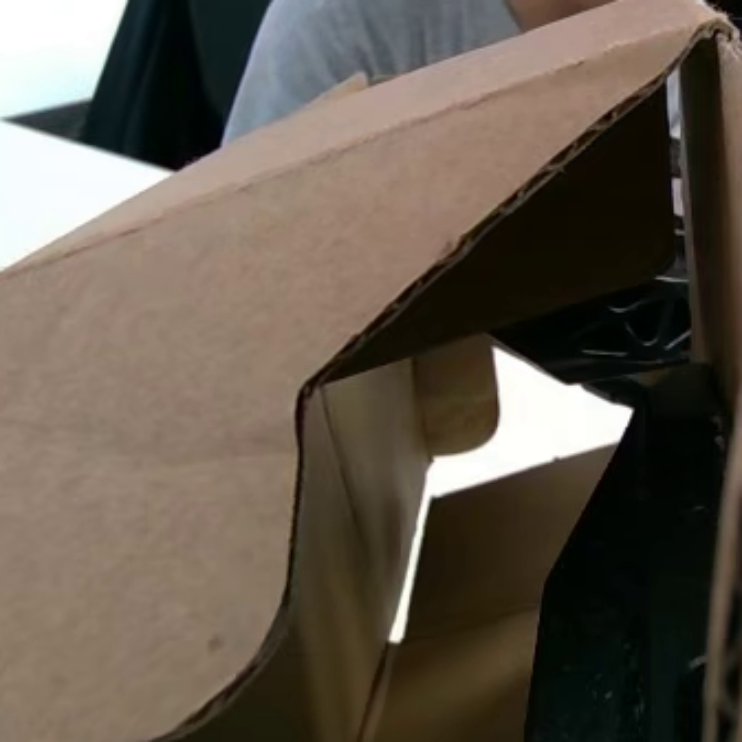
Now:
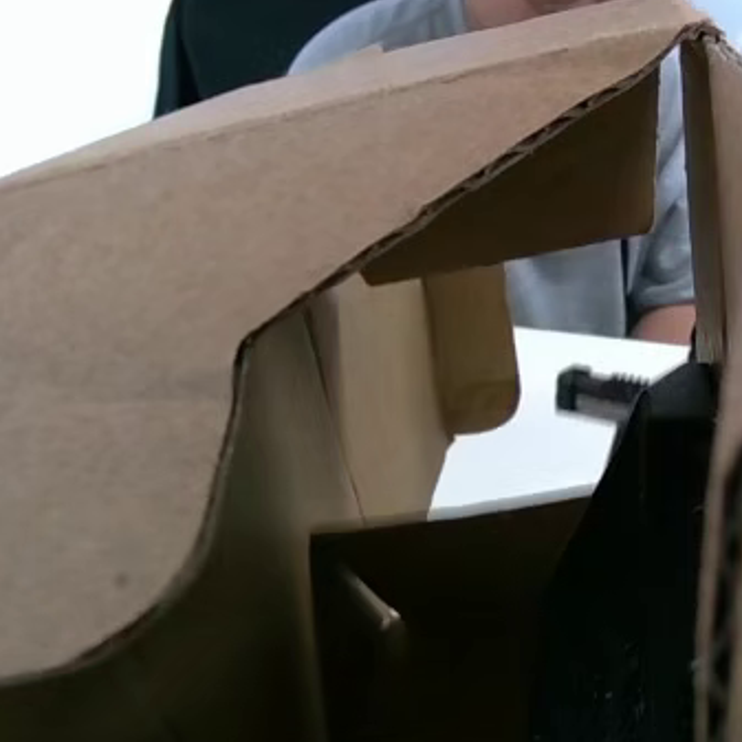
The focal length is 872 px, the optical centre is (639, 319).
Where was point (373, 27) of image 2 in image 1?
out of view
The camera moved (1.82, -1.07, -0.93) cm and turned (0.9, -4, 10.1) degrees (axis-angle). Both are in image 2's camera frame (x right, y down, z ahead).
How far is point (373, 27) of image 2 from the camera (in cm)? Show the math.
Match in image 1: out of view, so can't triangulate
Depth by eye: about 87.6 cm
